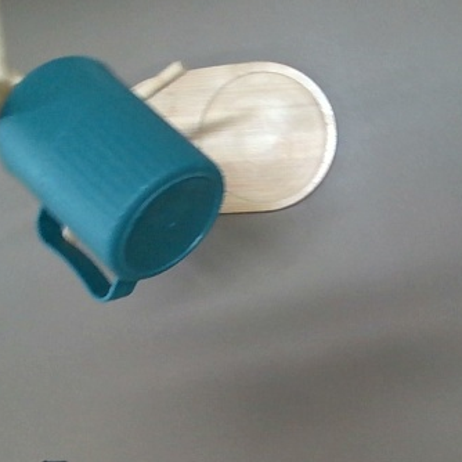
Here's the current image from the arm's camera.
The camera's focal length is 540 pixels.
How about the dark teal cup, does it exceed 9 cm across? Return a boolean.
true
